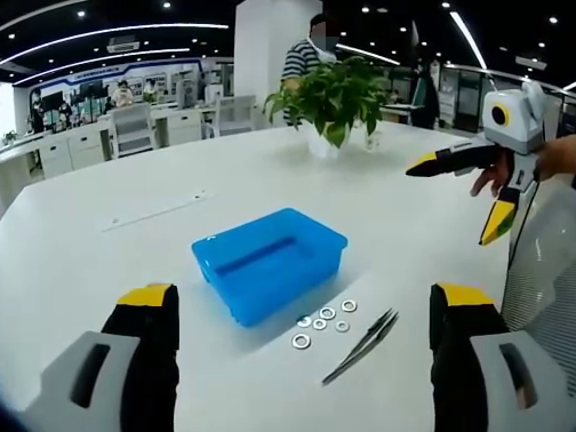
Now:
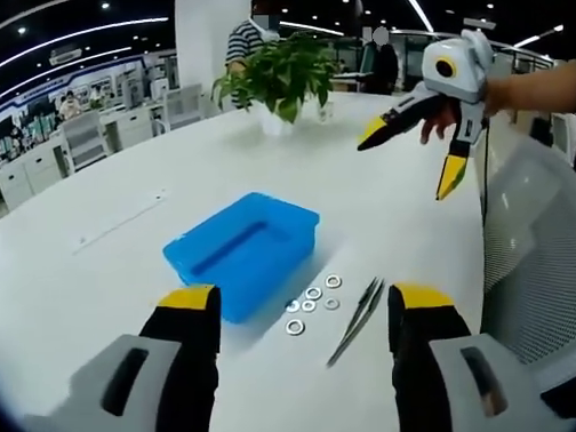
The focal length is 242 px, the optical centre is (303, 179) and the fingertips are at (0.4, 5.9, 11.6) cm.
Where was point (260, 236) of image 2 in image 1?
[287, 250]
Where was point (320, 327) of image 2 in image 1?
[326, 346]
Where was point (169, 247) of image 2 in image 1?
[198, 245]
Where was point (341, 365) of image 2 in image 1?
[338, 384]
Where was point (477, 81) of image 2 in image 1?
[528, 132]
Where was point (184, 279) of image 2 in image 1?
[207, 277]
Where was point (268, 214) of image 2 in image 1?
[299, 230]
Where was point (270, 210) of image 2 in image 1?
[302, 228]
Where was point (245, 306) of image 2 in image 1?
[258, 313]
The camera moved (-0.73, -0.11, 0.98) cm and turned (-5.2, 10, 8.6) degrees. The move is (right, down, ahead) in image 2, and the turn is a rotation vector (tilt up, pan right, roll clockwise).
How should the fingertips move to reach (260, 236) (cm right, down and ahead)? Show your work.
Match in image 1: (287, 250)
Lens distortion: small
With the camera's turn undone = (287, 250) rotated by (5.2, -10, -8.6) degrees = (254, 233)
Shift in x = 254 - 260 = -6 px, too small to triangulate
Depth by eye ~ 34.5 cm
Right of the camera ~ -6.4 cm
Down from the camera ~ 8.3 cm
From the fingertips = (right, down, depth) - fingertips = (-6.4, 8.3, 34.5) - (0.4, 5.9, 11.6) = (-6.8, 2.4, 22.9) cm
Would closing now pinch that exact spot? no
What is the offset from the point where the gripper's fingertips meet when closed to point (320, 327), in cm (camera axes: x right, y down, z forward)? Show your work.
Match in image 1: (326, 346)
Lens distortion: too large to triangulate
Depth by eye ~ 21.1 cm
Right of the camera ~ 1.7 cm
Down from the camera ~ 15.0 cm
From the fingertips = (right, down, depth) - fingertips = (1.7, 15.0, 21.1) - (0.4, 5.9, 11.6) = (1.3, 9.1, 9.5) cm
Would closing now pinch that exact spot? no
